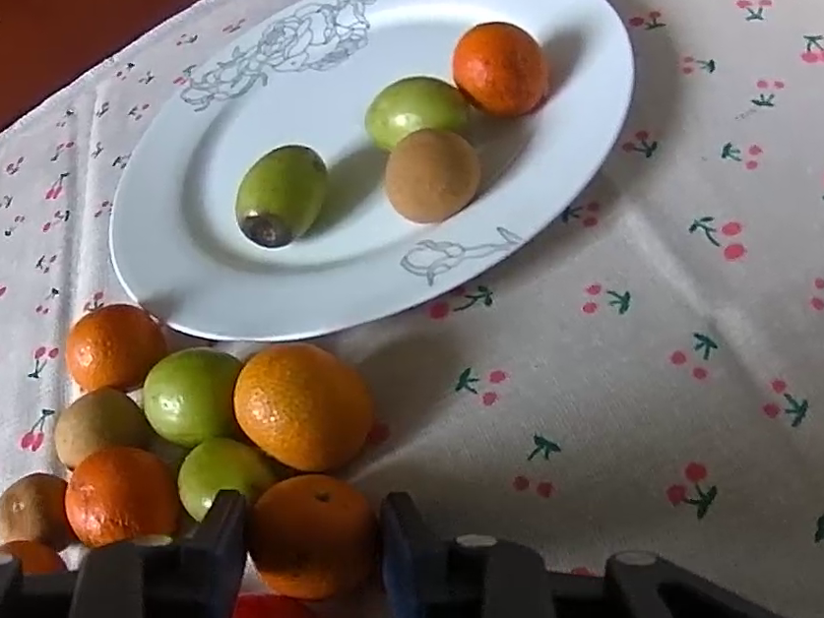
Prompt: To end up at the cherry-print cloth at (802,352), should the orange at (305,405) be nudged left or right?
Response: right

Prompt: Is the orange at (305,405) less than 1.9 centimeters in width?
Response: No.

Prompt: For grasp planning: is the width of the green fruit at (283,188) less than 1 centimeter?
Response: No.

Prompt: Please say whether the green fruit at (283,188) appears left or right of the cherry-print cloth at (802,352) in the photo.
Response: left

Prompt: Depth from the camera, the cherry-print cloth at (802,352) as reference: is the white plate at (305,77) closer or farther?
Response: farther

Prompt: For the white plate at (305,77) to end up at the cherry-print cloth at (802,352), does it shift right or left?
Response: right

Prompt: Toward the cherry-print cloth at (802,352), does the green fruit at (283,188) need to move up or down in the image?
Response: down

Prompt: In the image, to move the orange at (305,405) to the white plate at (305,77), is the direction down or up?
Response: up

